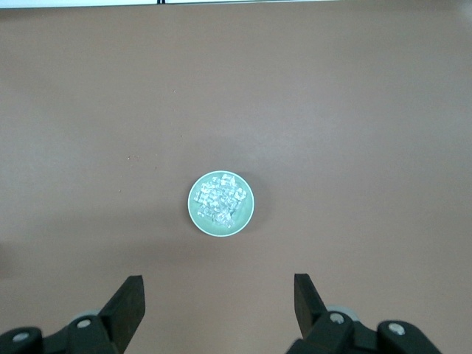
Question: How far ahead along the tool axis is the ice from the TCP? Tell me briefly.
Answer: 44.3cm more.

